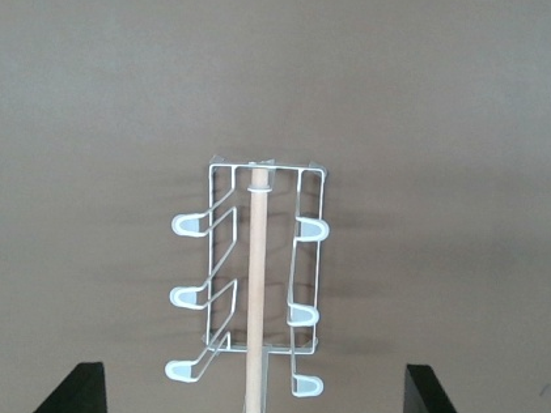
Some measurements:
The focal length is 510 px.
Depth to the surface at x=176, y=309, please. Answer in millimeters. 626 millimeters.
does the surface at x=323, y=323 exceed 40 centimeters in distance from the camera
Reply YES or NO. YES.
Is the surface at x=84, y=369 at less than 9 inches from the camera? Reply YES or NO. YES.
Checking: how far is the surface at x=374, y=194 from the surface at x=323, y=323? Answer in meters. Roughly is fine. 0.17 meters.
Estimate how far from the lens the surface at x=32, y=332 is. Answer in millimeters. 636 millimeters.
